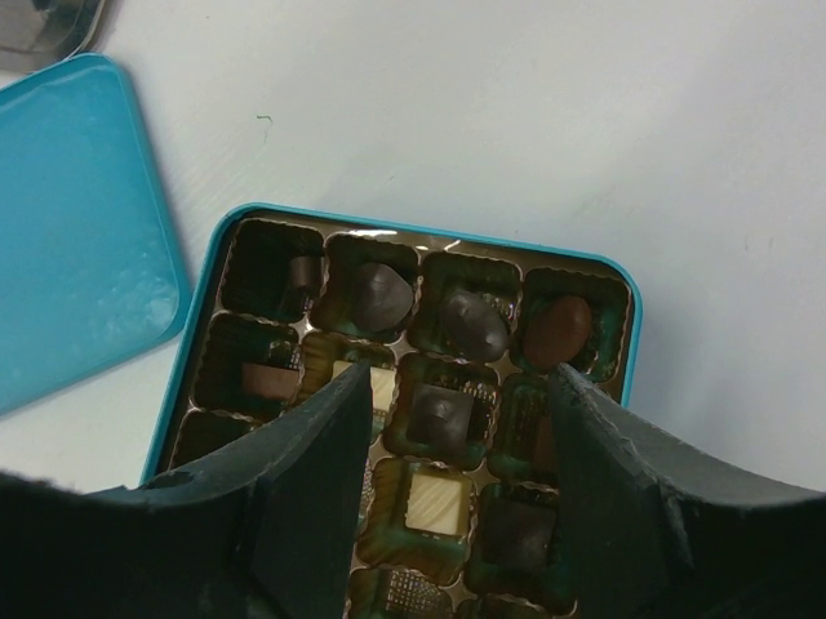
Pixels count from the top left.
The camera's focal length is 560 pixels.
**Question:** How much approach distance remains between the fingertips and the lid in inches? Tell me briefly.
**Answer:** Around 4.9 in forward.

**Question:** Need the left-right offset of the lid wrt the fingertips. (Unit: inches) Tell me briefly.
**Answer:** Around 9.0 in left.

